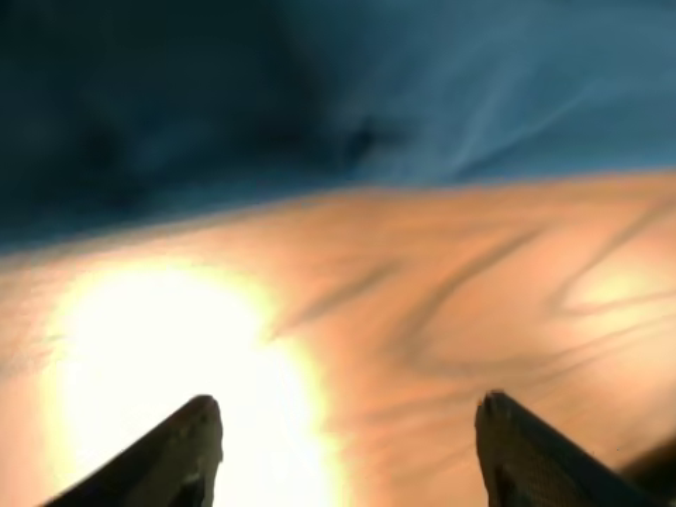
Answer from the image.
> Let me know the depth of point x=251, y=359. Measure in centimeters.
17.7 cm
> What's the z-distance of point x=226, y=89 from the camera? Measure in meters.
0.146 m
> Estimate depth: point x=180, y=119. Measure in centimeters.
14.3 cm
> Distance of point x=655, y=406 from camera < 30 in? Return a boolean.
true
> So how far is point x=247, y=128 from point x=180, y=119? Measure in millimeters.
21 mm
